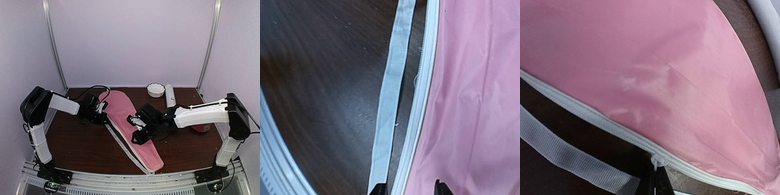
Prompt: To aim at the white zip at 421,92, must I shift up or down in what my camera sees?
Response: Up from the camera's view.

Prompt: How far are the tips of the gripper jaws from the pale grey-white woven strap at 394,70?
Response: 11.3 centimetres from the fingertips.

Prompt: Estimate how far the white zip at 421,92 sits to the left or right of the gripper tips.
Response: 1.1 centimetres right to line up with the white zip at 421,92.

